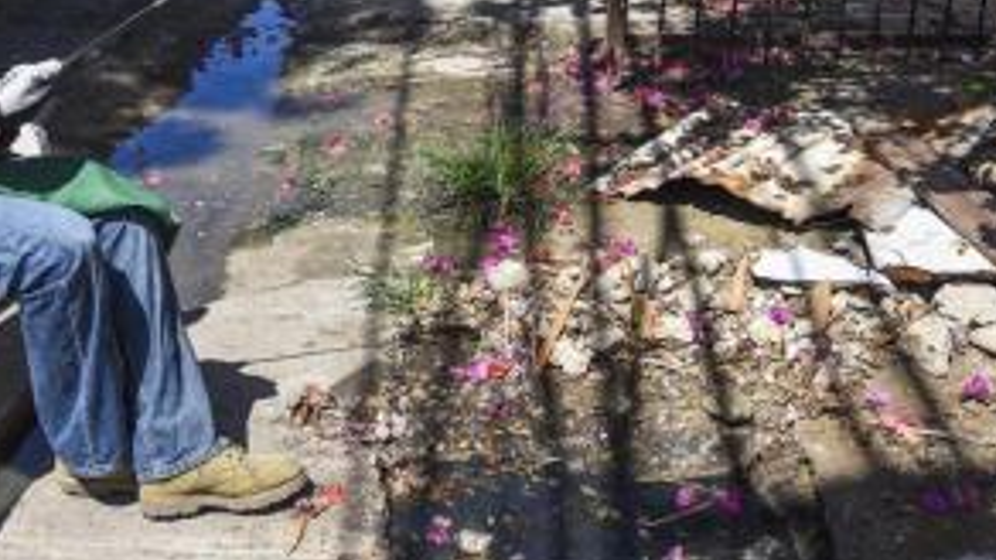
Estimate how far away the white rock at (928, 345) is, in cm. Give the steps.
Endpoints: (931, 312), (931, 376)
True span ~ 16.2 cm
Span in pixels = 376 - 312 = 64 px
Focal length ~ 1480 px
Depth = focal length * true span / span in pixels = 1480 * 16.2 / 64 = 374.6 cm
